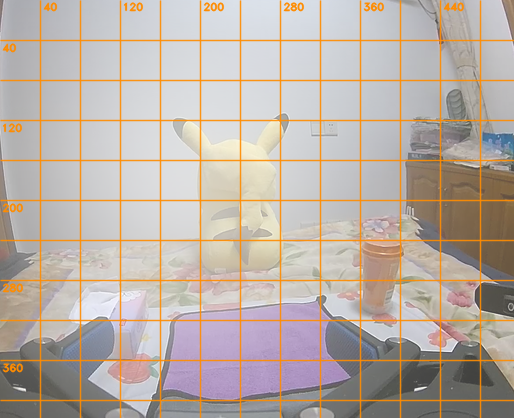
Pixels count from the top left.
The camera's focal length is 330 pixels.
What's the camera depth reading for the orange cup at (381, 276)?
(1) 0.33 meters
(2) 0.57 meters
2
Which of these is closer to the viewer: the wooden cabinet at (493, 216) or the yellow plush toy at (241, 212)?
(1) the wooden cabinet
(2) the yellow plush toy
2
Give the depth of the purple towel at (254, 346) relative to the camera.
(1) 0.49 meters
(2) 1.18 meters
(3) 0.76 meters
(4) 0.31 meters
1
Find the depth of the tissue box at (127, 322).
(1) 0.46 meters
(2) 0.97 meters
1
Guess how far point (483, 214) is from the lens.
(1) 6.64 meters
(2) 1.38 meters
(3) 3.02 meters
2
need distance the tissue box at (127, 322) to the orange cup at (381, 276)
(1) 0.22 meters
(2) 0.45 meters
2
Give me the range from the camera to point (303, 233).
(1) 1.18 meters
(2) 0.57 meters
1
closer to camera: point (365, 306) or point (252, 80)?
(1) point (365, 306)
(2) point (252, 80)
1
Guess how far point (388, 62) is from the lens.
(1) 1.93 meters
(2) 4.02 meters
1
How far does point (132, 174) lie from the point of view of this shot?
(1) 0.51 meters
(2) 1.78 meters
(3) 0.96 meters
2
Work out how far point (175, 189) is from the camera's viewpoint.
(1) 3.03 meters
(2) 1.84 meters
2
